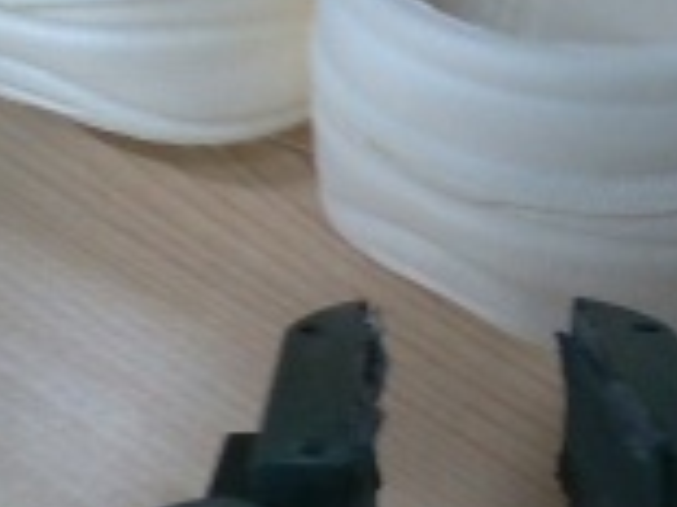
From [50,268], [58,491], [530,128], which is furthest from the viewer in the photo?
[50,268]

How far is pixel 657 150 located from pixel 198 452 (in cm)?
8.4

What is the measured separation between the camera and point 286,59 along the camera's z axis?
0.167 meters

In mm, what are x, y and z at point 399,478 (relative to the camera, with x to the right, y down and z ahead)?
(10, 35, 145)

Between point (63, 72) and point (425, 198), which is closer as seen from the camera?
point (425, 198)

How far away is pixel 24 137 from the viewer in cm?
21.0

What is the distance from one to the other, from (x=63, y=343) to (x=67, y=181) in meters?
0.041

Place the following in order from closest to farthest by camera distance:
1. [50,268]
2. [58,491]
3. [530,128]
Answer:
[530,128]
[58,491]
[50,268]

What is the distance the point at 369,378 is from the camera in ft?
0.302

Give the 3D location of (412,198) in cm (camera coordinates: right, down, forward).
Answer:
(1.1, -0.8, 14.4)

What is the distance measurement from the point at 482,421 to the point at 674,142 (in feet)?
0.173

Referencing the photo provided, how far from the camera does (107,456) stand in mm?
155

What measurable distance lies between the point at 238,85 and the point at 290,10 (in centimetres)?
1.5

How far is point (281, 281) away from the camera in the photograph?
0.569 ft

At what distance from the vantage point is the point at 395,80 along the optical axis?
0.441ft

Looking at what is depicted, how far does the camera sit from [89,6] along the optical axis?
0.501 feet

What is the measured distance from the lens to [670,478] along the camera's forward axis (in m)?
0.073

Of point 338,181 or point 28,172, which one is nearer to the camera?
point 338,181

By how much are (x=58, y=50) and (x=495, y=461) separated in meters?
0.096

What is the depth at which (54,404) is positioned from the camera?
16.3 centimetres

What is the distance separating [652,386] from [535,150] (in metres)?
0.052

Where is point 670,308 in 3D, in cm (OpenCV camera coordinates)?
(4.9, 0.8, 13.7)
